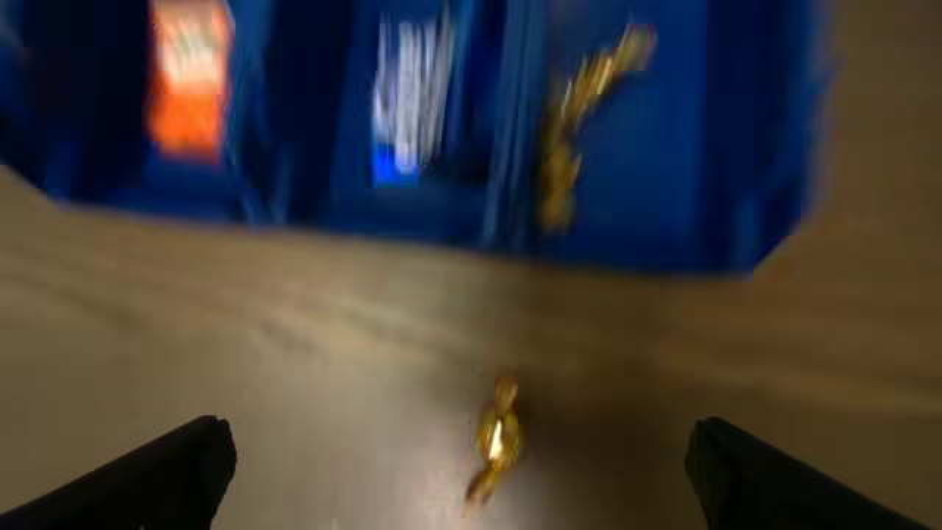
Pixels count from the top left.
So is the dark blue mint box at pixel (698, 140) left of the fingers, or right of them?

right

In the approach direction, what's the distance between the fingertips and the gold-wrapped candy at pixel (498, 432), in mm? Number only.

89

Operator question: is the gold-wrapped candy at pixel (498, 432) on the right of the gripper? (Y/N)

Y

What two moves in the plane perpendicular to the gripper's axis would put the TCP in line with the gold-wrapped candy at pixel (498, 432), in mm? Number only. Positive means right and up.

[12, -99]

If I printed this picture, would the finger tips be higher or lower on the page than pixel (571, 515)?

higher

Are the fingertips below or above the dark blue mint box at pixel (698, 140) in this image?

below

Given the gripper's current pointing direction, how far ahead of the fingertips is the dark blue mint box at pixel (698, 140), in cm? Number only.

16.6

